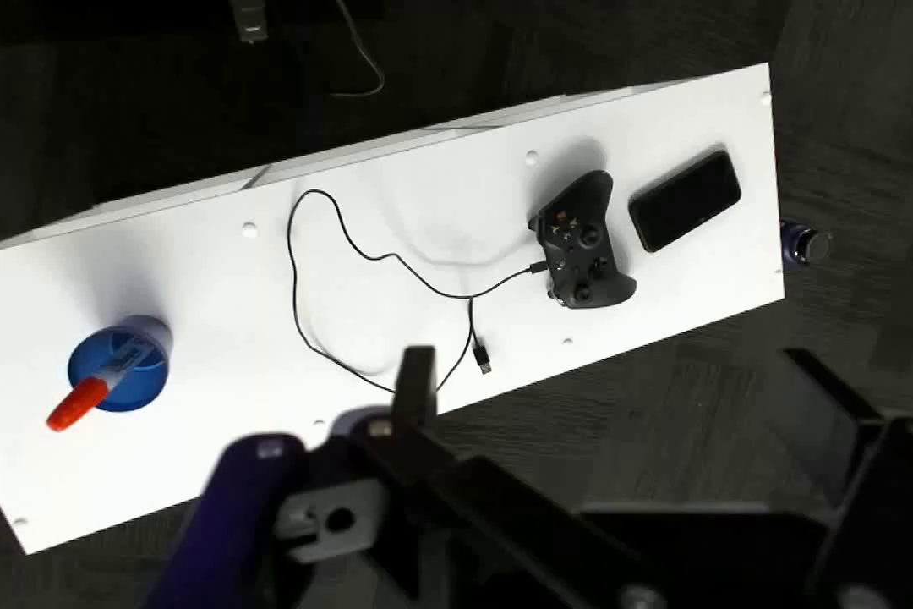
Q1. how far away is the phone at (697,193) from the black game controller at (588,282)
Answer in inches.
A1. about 7 inches

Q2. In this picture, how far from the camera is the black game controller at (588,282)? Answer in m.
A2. about 0.68 metres

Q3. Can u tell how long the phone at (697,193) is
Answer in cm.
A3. about 14 centimetres

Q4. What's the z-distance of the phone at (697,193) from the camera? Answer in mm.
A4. about 736 millimetres

